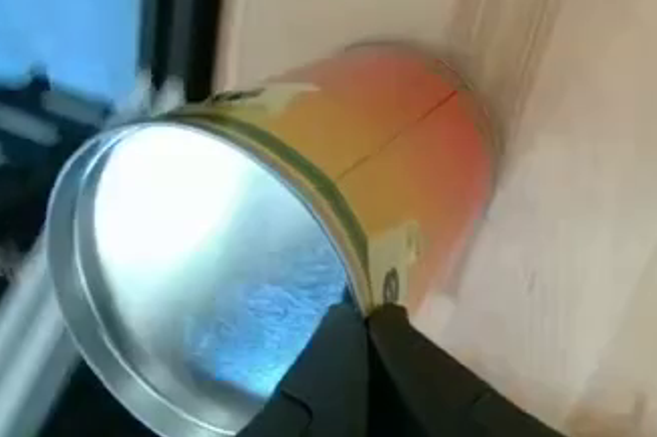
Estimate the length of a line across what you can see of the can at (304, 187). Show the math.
True span ≈ 11.5 cm
Opposite edges: (78, 349), (459, 77)
Apparent span = √((459 - 78)² + (349 - 77)²) = 468 px
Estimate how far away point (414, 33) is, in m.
0.18
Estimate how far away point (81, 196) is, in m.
0.13
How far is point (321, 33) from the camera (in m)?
0.19
